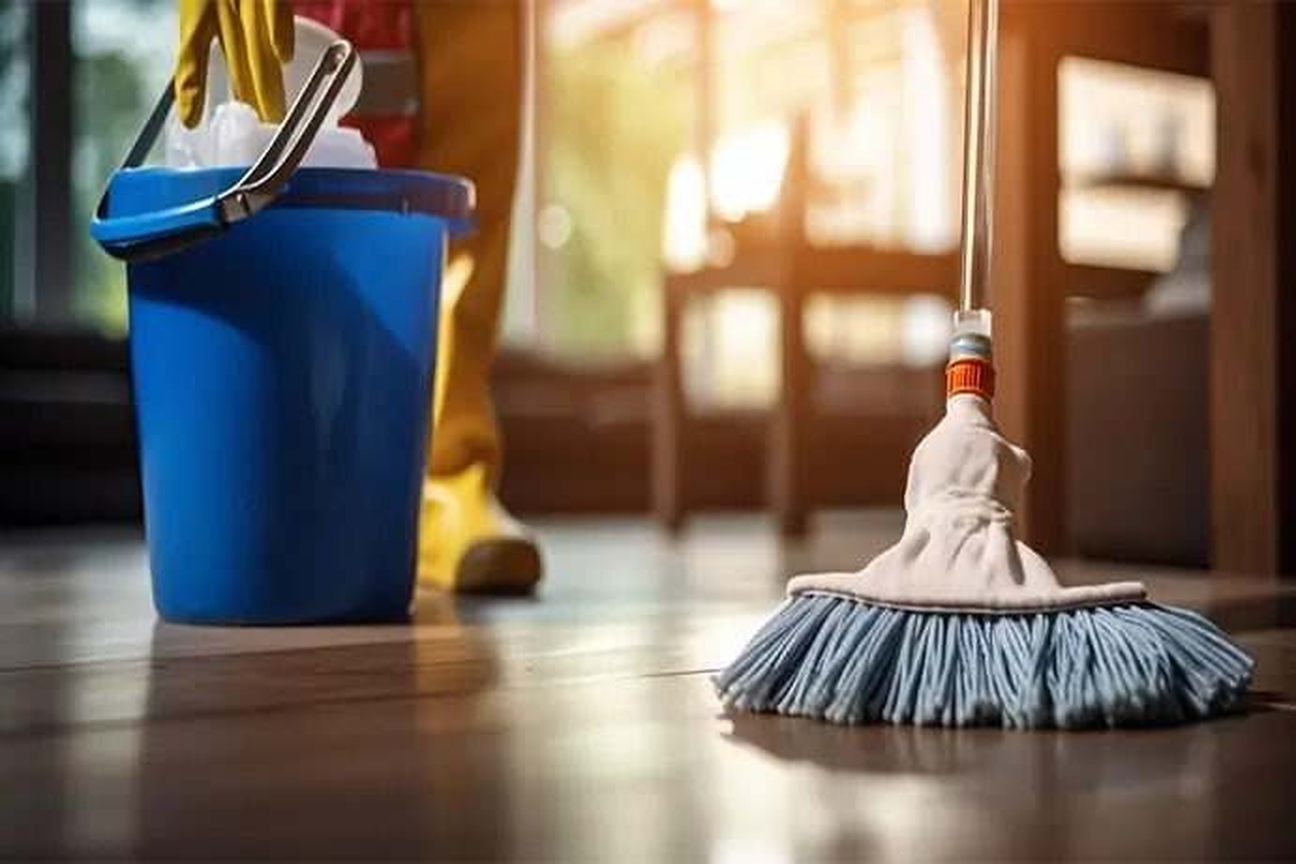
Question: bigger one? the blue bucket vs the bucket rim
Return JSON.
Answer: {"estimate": "blue bucket"}

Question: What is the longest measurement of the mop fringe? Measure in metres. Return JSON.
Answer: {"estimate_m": 0.30}

